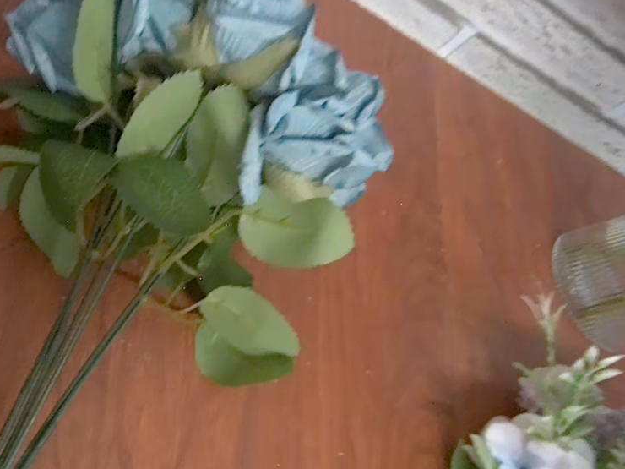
| distance camera to the point at (453,433) | 35.5 cm |
| distance camera to the point at (37,101) | 21.1 cm |
| the point at (275,259) depth value | 25.9 cm |
| the point at (204,435) z distance from camera | 25.5 cm |
| farther object (the point at (198,356) | the point at (422,429)) | the point at (422,429) |
| the point at (157,372) observed depth | 25.0 cm |
| the point at (453,433)–the point at (157,372) distance | 18.5 cm |
